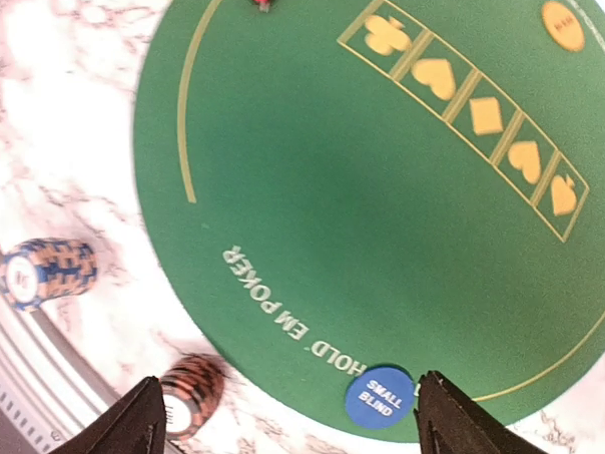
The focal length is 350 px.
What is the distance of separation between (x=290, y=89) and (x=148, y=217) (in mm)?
124

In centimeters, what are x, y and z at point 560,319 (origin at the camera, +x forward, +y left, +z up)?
(21.7, -20.7, -7.4)

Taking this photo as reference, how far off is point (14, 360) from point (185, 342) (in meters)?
0.177

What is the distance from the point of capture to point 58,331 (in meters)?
0.212

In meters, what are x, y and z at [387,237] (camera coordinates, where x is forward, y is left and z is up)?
(0.213, -0.053, -0.006)

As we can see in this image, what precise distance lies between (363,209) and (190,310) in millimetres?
127

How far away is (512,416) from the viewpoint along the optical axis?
217 millimetres

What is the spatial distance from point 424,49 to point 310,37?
81mm

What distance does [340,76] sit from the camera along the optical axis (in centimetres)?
21.1

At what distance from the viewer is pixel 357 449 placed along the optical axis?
216 mm

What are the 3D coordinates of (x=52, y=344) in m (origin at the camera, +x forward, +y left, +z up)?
(0.213, 0.197, -0.094)

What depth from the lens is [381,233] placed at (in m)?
0.213

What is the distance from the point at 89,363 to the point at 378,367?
21.1cm

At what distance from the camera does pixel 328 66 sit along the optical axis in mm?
211

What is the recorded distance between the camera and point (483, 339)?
21.5 centimetres

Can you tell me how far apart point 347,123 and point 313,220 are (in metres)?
0.065

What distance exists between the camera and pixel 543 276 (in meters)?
0.216

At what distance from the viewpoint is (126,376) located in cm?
21.2
